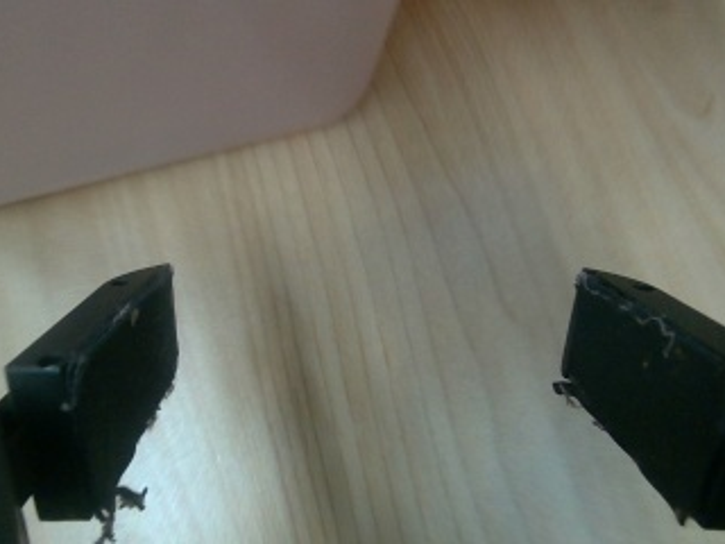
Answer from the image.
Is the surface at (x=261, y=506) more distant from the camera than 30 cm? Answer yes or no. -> No.
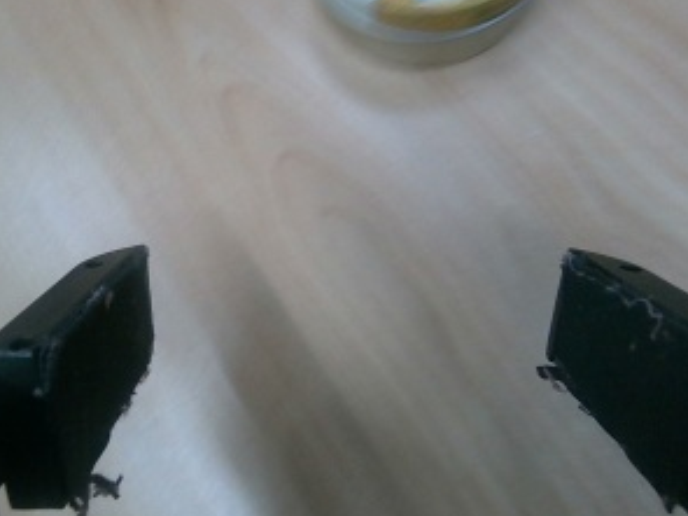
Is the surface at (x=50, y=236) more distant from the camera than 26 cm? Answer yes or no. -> No.
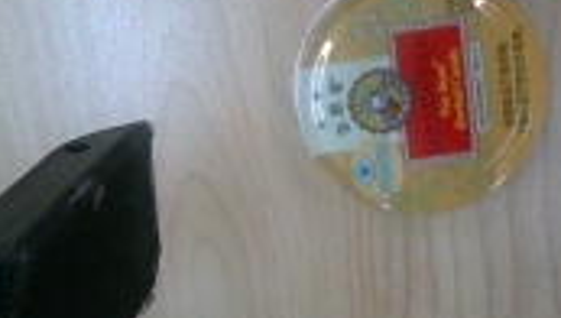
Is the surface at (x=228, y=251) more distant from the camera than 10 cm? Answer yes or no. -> Yes.
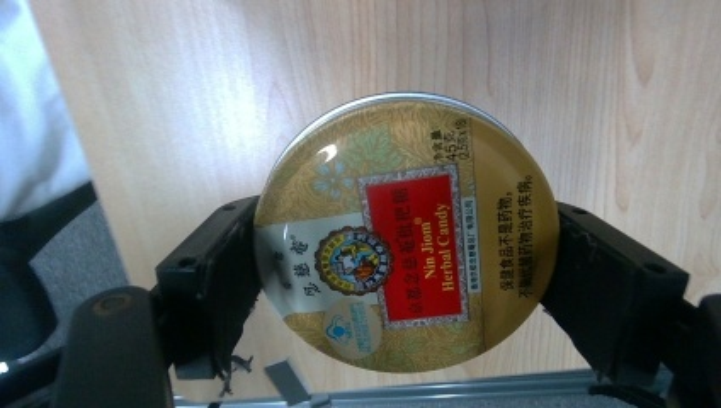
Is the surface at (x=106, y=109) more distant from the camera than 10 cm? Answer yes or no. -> Yes.
